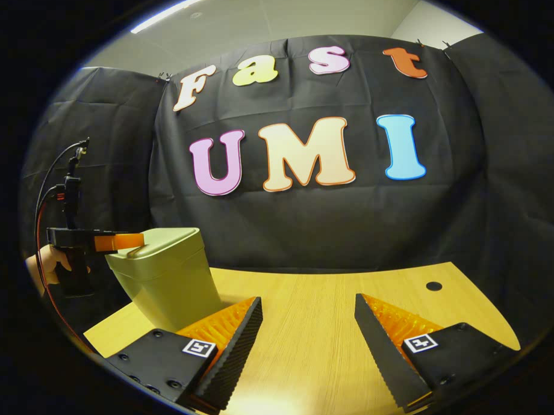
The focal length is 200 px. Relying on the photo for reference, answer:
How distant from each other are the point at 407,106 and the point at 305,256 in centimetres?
87.8

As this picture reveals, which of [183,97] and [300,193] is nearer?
[300,193]

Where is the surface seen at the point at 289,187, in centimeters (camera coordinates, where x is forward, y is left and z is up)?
(77.5, -5.0, 8.9)

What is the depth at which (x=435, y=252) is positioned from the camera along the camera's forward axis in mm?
649

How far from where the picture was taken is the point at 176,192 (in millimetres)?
908

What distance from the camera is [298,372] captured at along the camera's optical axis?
23.5cm

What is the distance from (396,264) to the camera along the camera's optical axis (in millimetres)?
708

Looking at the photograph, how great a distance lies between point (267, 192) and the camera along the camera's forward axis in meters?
0.803

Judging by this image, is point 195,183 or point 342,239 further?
point 195,183

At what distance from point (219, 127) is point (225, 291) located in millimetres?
783

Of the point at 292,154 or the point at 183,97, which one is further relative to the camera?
the point at 183,97

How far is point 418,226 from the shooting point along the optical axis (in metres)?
0.655

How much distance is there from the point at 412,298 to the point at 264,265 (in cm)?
63.9

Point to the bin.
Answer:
(168, 280)

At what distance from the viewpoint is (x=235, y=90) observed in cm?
81.5

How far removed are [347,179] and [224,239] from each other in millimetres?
607

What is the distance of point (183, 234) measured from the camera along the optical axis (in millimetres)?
364

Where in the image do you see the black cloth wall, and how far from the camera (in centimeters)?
(312, 219), 77.1 centimeters

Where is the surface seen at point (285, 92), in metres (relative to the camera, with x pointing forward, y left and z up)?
(0.758, -0.020, 0.593)

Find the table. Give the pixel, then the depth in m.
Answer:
(312, 328), 0.371 m
